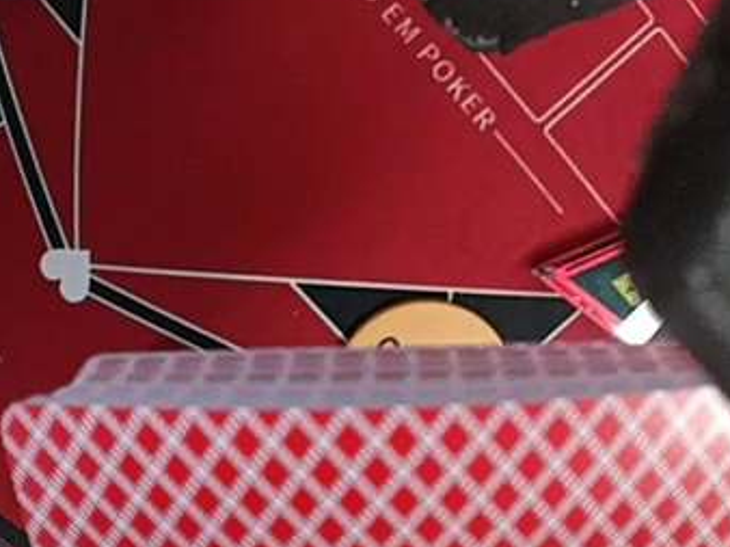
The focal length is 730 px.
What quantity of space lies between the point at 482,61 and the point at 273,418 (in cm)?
15.1

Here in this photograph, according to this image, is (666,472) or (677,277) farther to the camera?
(666,472)

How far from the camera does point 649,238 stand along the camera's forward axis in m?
0.030

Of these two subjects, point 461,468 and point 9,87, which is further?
point 9,87

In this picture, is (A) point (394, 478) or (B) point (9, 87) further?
(B) point (9, 87)

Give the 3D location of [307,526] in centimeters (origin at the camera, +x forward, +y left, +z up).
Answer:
(5.5, 0.5, -2.0)

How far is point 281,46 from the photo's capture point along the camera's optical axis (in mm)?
181

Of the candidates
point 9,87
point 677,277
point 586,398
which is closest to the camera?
point 677,277

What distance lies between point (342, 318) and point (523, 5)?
0.380 feet

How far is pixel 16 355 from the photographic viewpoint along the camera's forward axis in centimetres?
19.7

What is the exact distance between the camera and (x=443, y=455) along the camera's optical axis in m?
0.053

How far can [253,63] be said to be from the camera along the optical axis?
0.596ft

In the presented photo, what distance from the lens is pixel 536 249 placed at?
0.636 ft

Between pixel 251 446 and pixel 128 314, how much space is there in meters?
0.153

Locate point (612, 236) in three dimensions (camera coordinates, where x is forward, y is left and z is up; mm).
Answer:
(194, -68, 10)

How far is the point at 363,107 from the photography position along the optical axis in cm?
18.5

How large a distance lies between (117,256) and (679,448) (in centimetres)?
16.8

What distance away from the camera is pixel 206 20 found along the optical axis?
0.179m

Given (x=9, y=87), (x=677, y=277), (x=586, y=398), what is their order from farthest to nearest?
(x=9, y=87) → (x=586, y=398) → (x=677, y=277)

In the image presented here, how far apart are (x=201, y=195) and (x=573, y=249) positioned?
0.332 ft

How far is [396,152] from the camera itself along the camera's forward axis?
187mm

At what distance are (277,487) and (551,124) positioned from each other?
6.09 inches

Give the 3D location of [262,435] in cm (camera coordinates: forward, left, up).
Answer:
(5.3, 0.8, -1.2)
